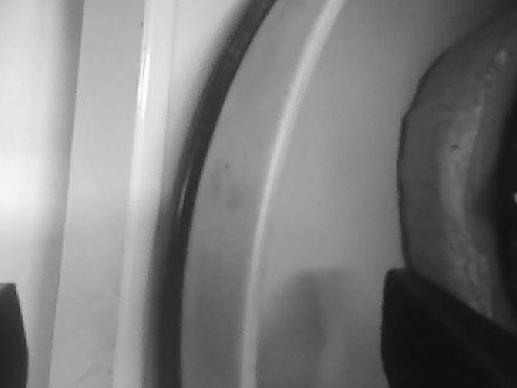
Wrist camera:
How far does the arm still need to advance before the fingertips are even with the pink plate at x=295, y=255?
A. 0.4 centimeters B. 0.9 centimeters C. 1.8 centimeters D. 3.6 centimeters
D. 3.6 centimeters
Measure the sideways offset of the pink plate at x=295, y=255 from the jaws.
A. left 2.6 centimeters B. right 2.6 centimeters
B. right 2.6 centimeters
